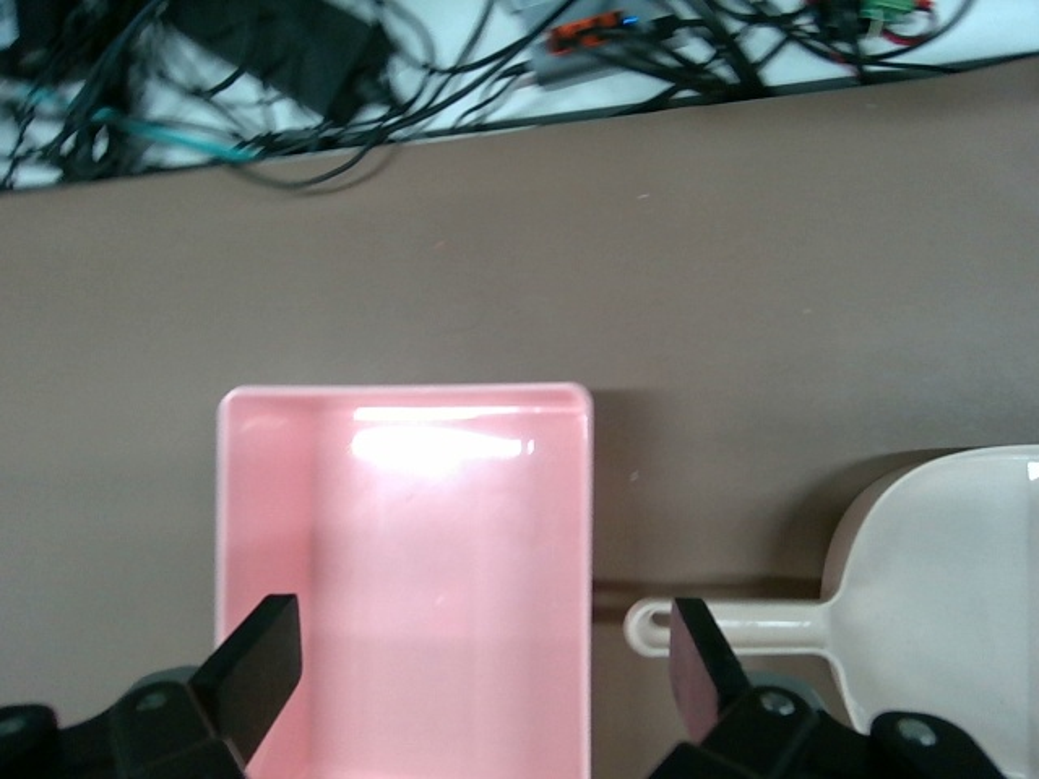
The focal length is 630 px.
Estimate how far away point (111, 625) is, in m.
0.525
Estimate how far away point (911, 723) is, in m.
0.097
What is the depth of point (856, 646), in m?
0.425
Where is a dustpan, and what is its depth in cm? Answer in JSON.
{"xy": [419, 515], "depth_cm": 48.6}
